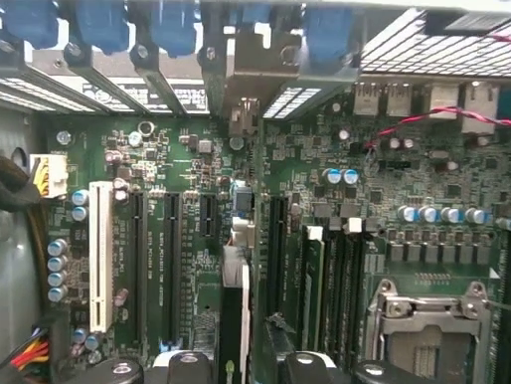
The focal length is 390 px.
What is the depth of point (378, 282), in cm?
23.5
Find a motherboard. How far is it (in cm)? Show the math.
Pixel: (369, 230)
Edges: (49, 283), (506, 236)
Apparent size = √((506 − 49)² + (283 − 236)²) = 459 px
Actual size ≈ 27.2 cm
Depth = focal length × actual size / apparent size = 390 × 27.2 / 459 = 23.1 cm
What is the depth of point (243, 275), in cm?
16.2
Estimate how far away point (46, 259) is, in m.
0.231
